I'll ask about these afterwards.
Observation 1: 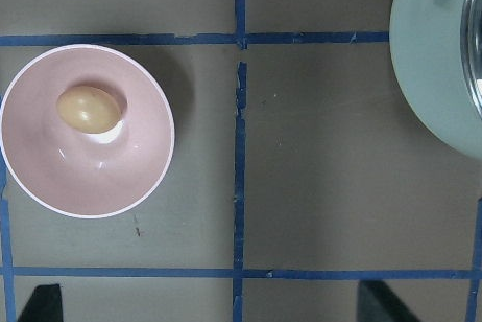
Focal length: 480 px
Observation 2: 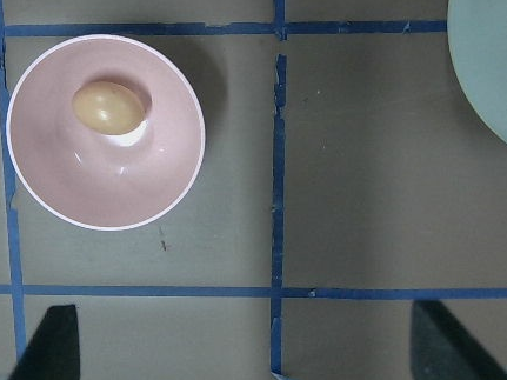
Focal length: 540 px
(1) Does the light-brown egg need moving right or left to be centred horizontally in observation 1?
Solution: right
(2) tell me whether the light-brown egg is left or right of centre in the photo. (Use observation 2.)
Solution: left
